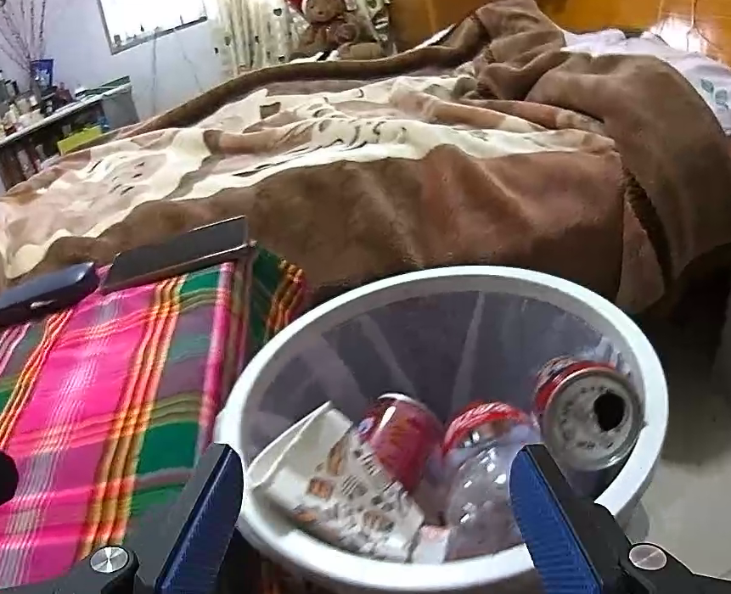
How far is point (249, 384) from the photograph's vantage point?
0.300m

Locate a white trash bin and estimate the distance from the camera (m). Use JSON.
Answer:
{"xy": [452, 282], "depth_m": 0.364}

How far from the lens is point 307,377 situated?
1.141 feet

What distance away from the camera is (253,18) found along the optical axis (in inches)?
92.31

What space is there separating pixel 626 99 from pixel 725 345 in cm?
45.8

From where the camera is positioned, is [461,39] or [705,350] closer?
[705,350]

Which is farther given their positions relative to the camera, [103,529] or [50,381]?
[50,381]

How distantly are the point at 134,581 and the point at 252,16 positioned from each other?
2.755m

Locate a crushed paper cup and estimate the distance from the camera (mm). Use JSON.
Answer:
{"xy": [334, 476], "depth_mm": 251}

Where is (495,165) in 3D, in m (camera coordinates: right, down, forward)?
(0.182, -0.188, 0.710)

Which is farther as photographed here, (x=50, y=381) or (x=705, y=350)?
(x=705, y=350)

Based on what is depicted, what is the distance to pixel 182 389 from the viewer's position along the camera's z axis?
32.2cm

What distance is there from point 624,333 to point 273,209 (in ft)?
1.727

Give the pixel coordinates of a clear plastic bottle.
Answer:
(482, 472)

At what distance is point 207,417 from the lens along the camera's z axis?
30.4 cm

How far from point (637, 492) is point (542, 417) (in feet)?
0.186

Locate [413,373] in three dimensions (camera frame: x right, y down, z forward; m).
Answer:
(0.036, 0.058, 0.395)

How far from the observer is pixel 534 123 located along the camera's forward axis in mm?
853

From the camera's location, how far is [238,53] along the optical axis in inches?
94.69

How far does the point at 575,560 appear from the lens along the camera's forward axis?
0.076 meters
